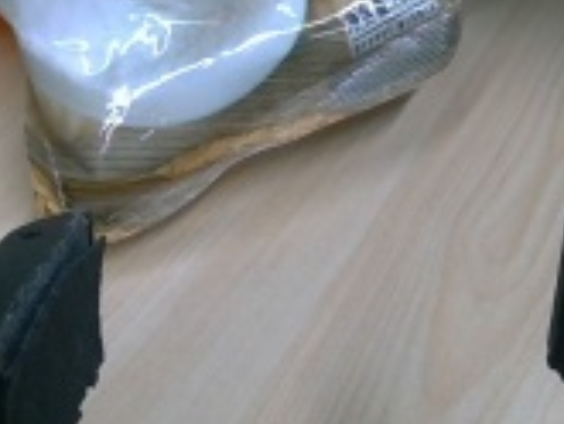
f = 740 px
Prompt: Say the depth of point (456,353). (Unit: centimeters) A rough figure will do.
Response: 19 centimeters

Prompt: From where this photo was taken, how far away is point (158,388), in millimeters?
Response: 171 millimeters

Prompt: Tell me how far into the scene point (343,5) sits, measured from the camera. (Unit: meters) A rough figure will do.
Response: 0.21 meters

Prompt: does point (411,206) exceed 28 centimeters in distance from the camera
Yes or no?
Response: No

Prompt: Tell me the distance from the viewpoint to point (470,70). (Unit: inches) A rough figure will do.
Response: 11 inches

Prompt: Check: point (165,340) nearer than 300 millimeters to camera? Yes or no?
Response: Yes

